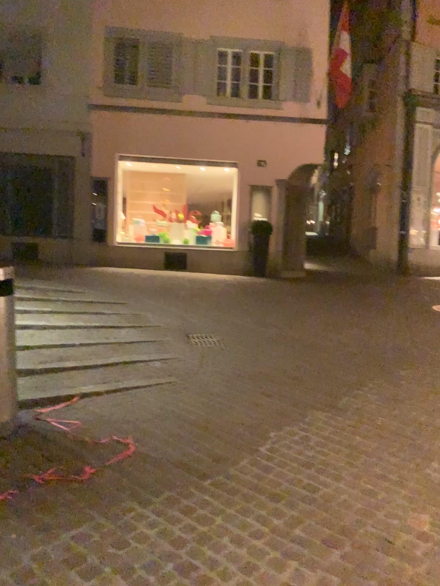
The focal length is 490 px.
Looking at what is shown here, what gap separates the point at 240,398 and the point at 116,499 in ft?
5.46

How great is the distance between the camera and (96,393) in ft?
13.8

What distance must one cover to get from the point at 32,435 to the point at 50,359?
1.39 meters

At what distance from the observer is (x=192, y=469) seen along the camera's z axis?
3037mm

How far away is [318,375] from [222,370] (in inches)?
37.0

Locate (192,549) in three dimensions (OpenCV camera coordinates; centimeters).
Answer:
(-13, 124, 231)

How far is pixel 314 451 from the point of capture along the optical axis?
10.7 feet

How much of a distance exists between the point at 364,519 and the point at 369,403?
1647mm

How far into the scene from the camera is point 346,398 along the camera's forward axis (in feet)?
13.7

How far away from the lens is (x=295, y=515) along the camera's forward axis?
8.44ft

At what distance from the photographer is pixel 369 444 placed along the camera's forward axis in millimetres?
3371

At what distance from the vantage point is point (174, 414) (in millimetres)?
3848

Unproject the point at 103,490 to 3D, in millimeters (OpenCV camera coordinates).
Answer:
(-668, 1173, 2814)

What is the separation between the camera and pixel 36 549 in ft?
7.64

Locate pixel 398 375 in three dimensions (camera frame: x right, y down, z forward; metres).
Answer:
(1.73, 0.86, 4.70)

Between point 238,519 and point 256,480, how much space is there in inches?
15.5

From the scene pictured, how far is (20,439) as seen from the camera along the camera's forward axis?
3395 mm
